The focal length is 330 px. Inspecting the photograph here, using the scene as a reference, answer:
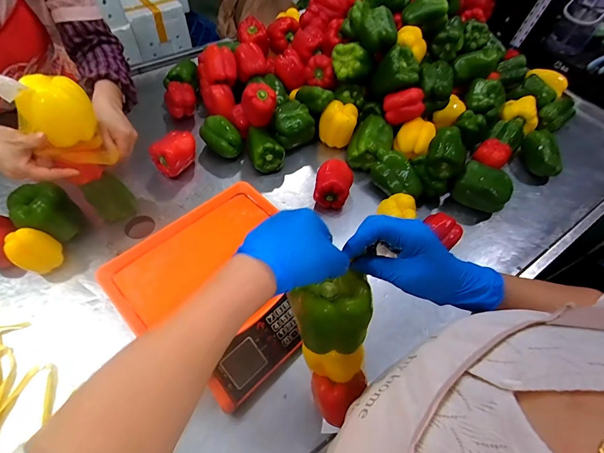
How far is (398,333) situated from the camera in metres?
0.593

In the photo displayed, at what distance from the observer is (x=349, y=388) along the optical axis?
1.520 feet

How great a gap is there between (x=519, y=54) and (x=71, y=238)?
123.2 cm

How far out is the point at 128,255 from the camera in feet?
1.696

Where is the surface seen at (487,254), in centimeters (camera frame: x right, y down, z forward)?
(38.8, 5.8, 68.9)

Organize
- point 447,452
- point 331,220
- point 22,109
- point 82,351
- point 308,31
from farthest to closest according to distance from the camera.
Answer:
point 308,31 → point 331,220 → point 82,351 → point 22,109 → point 447,452

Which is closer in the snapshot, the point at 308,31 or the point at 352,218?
the point at 352,218

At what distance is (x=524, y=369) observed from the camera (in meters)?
0.235

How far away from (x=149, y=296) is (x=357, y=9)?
30.85 inches

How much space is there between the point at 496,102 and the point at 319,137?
1.468ft

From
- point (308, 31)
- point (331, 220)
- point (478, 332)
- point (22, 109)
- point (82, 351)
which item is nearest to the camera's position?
point (478, 332)

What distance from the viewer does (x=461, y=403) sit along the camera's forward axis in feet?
0.769

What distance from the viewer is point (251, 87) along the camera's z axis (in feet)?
2.399

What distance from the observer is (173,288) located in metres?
0.508

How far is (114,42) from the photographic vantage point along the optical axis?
2.297 feet

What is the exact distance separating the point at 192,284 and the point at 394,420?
36.5cm

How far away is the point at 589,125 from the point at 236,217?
3.285 ft

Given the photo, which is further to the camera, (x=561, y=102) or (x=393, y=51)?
(x=561, y=102)

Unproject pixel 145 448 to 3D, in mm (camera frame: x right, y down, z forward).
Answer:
(-88, 125, 186)

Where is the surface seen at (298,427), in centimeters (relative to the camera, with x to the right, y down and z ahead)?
(-0.5, 31.3, 51.5)

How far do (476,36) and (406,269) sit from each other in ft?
2.623

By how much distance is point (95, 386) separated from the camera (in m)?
0.194

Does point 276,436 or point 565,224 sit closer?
point 276,436
